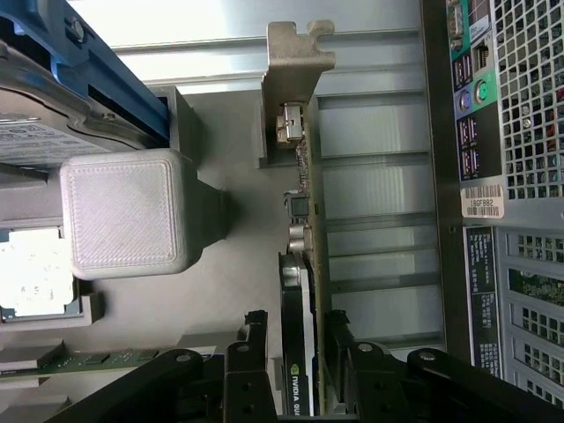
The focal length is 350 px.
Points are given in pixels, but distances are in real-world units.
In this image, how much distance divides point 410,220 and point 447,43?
4.30 inches

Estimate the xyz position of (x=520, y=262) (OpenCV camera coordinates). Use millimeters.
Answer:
(133, 26, 191)

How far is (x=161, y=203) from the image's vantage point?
7.7 cm

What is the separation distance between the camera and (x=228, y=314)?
0.718ft

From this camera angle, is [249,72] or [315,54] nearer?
[315,54]

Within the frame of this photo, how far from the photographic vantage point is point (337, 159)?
224 mm

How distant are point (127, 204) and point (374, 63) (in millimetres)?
199

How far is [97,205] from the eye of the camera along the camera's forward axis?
0.076 m

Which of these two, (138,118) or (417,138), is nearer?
(138,118)

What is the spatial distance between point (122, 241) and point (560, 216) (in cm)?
16.1

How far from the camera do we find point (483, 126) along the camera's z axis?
0.601 feet

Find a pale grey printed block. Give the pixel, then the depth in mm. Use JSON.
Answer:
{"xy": [124, 212], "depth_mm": 76}

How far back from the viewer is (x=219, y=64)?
0.222 metres

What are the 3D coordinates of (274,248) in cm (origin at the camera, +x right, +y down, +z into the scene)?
(-0.4, 2.1, 22.0)

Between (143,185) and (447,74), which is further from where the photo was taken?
(447,74)

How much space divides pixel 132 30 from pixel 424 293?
0.832 feet

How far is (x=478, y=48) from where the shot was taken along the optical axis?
181mm

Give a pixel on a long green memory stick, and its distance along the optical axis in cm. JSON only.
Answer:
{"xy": [84, 359], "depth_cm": 20.3}

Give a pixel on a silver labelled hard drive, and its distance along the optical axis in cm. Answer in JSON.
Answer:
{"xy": [35, 142], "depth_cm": 14.2}

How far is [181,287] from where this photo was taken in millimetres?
217
